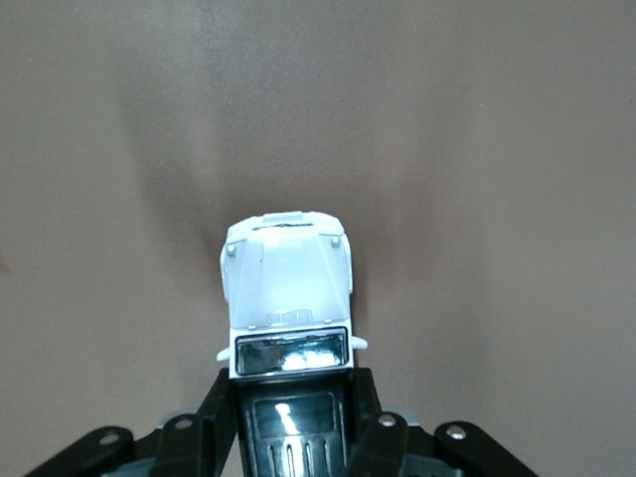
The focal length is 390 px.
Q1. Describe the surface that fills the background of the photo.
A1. It is a plain, smooth, greyish-beige surface with soft shadows on it.

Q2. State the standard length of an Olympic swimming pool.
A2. An Olympic swimming pool is 50 metres long.

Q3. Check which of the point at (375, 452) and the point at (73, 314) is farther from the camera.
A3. the point at (73, 314)

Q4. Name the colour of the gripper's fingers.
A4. The gripper's fingers are black.

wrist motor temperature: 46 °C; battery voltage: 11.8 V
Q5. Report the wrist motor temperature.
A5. The wrist motor temperature is 46 °C.

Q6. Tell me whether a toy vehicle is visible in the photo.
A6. Yes, it is.

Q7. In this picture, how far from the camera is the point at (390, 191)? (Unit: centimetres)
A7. 17.0 centimeters

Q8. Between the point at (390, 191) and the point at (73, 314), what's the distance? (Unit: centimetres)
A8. 15.2 centimeters

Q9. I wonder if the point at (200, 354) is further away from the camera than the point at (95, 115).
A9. yes

